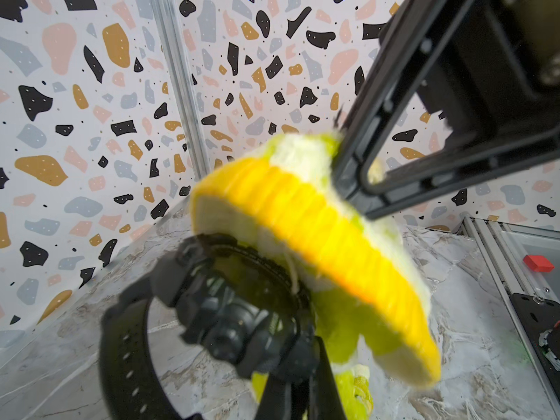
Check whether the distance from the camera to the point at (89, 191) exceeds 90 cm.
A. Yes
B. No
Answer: B. No
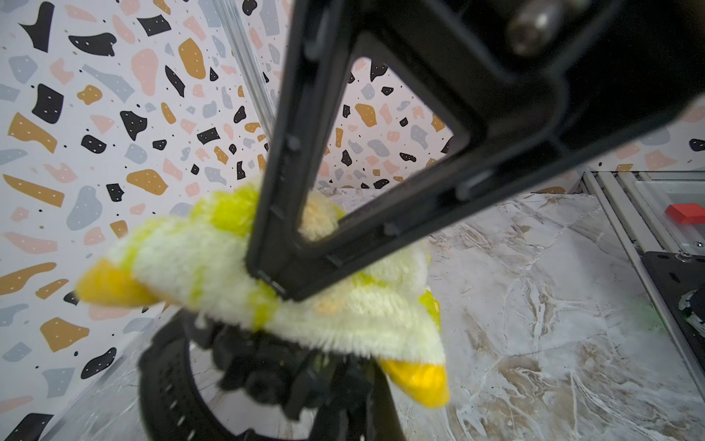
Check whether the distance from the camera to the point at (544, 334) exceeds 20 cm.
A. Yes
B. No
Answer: A. Yes
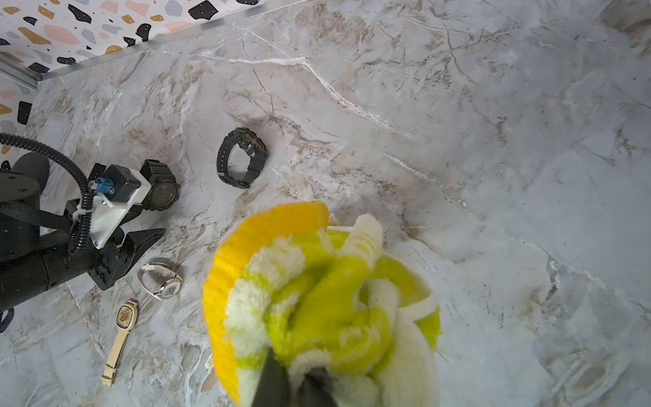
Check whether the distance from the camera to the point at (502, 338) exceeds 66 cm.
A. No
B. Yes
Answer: A. No
